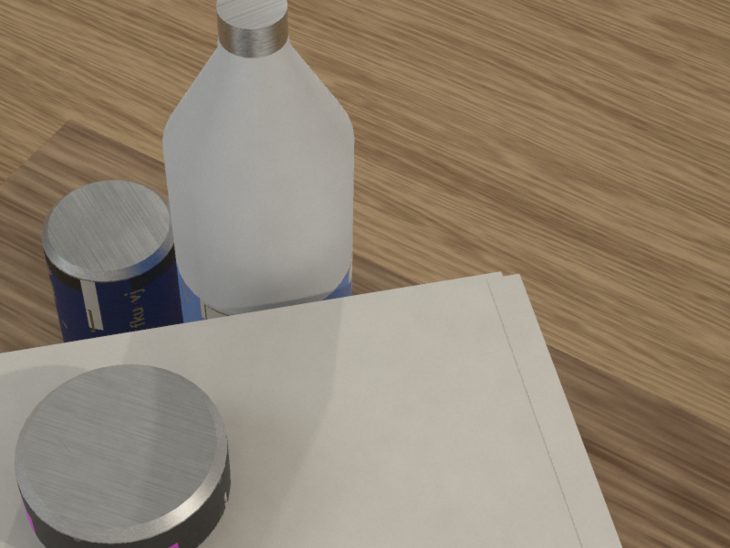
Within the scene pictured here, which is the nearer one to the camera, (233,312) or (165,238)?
(233,312)

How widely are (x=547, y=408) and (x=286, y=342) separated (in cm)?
12.0

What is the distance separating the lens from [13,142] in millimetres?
1868

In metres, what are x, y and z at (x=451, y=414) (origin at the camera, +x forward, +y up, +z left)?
(0.662, -0.061, -0.038)

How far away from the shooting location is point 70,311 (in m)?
0.837

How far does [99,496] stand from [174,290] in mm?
266

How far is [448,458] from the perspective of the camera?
0.647 meters

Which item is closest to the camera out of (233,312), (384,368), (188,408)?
(188,408)

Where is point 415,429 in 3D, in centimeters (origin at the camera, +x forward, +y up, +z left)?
(65.6, -6.7, -2.2)

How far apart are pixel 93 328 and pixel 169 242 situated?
0.219 ft

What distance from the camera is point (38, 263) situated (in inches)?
37.43

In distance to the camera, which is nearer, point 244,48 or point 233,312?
point 244,48

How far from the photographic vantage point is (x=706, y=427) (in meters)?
0.880

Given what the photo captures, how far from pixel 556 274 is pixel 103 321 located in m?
0.984

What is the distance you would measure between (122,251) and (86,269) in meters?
0.022

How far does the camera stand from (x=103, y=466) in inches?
23.65

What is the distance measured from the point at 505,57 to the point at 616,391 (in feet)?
3.750

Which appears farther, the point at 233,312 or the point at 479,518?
the point at 233,312

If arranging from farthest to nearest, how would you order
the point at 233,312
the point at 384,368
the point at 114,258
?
the point at 114,258 → the point at 233,312 → the point at 384,368

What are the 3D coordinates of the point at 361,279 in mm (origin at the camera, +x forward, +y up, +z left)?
(947, -3, 2)

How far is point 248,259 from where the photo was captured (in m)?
0.697

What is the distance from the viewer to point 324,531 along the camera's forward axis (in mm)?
624

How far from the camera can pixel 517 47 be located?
1.996 metres
